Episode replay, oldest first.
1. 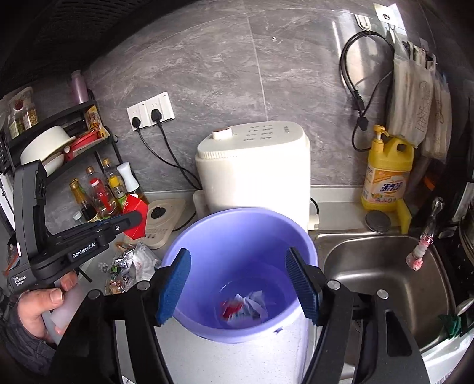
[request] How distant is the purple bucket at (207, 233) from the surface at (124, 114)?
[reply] 20.5 in
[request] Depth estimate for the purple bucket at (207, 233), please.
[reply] 11.0 in
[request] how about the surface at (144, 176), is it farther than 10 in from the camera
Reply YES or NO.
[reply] YES
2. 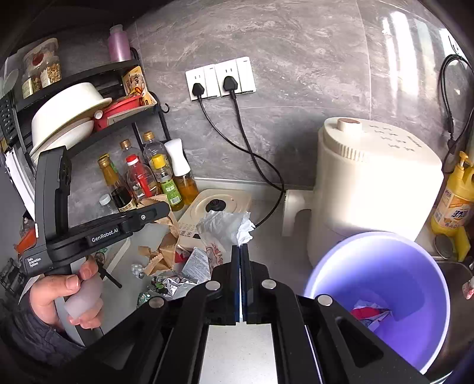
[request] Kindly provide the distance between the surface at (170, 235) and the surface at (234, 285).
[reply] 6.3 in
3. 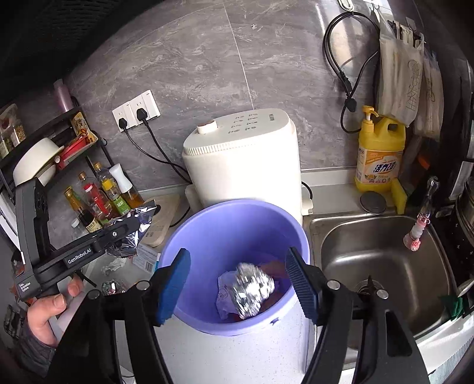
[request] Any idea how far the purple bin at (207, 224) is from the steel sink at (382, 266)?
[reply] 20.2 in
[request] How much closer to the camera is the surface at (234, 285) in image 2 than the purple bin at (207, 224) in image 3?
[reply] 8.2 in
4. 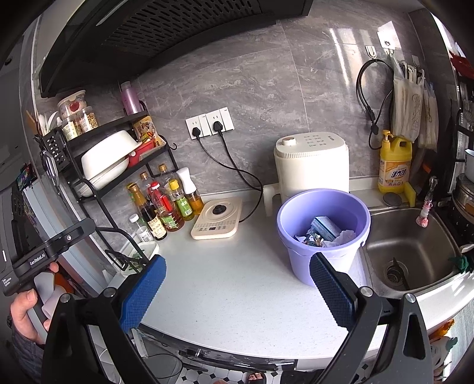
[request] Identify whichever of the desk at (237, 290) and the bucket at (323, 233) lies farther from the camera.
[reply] The desk
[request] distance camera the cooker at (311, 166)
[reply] 15.2 in
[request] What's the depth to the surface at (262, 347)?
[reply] 10.9 in
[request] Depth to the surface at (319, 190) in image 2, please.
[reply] 9.8 in
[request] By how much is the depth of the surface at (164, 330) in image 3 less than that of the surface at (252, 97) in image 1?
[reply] 4.3 in
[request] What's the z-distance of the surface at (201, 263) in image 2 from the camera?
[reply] 13.2 in
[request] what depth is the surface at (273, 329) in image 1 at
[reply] 5.2 in
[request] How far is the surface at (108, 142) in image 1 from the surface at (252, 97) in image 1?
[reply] 20.2 in
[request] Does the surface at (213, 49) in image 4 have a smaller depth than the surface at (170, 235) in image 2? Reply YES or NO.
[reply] NO
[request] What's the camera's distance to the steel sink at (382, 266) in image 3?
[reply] 15.3 in
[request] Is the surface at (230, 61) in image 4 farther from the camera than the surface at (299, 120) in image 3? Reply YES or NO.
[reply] YES
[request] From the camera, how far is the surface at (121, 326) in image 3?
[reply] 11.5 in
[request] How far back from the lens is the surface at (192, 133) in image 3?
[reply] 12.9 in
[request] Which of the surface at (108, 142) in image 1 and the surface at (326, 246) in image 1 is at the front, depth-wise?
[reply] The surface at (326, 246) in image 1
